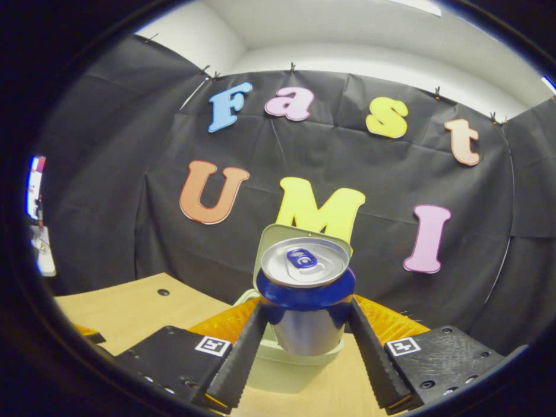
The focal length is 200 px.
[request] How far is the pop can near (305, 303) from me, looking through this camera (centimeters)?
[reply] I'd estimate 8.9 cm.
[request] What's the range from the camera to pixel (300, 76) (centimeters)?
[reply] That's 81.5 cm.
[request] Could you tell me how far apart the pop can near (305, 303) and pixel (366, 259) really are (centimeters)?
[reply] I get 65.0 cm.
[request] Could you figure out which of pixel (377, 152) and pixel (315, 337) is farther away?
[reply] I'd go with pixel (377, 152).
